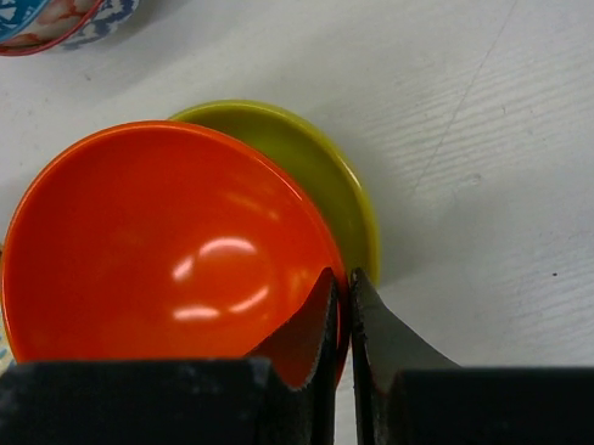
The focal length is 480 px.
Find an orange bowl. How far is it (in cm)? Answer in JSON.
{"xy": [161, 242], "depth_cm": 17.3}
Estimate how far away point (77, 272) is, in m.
0.164
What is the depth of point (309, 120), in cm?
22.5
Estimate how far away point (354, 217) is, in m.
0.208
